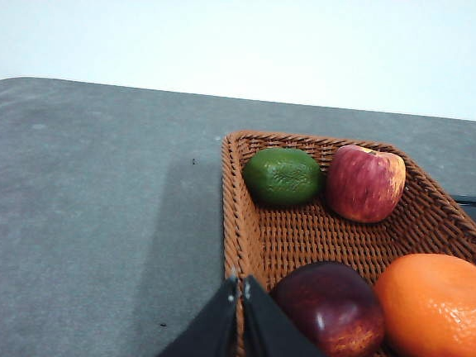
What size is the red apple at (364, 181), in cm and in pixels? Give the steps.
Real size: about 6.7 cm
Edge pixels: (356, 221), (372, 150)
Size in the image = sqrt((372 - 356)^2 + (221 - 150)^2) = 73 px
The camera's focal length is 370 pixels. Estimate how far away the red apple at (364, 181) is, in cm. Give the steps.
Distance from the camera = focal length * real size / size in the image = 370 * 6.7 / 73 = 34.0 cm
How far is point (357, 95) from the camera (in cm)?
73.4
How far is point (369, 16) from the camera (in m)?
0.662
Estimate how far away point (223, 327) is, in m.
0.092
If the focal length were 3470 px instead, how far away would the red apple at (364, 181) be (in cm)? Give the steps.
Distance from the camera = focal length * real size / size in the image = 3470 * 6.7 / 73 = 318.5 cm
